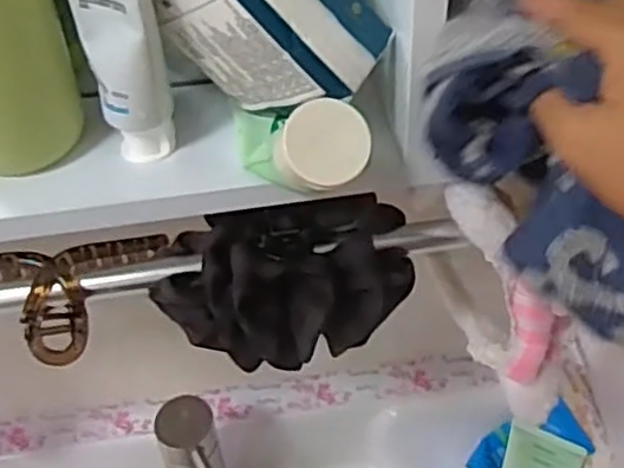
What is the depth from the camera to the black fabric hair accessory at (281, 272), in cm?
44.6
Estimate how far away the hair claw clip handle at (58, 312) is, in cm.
43.6
